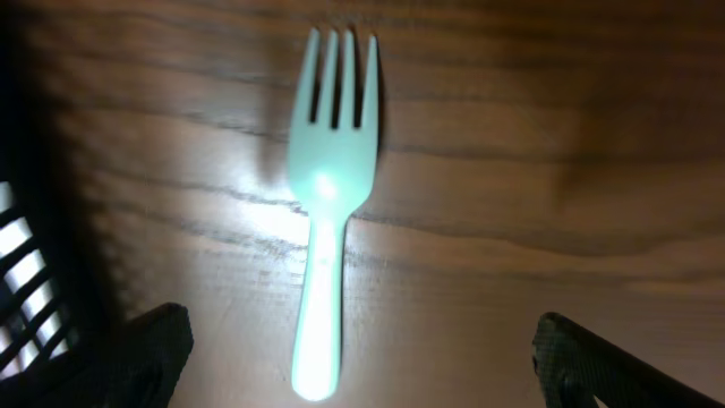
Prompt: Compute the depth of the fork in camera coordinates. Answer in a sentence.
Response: The fork sits about 0.105 m away.

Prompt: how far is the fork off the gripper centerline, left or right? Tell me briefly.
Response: 0.007 m left, approximately.

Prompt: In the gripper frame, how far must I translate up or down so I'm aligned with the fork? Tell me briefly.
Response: About 0.041 m up.

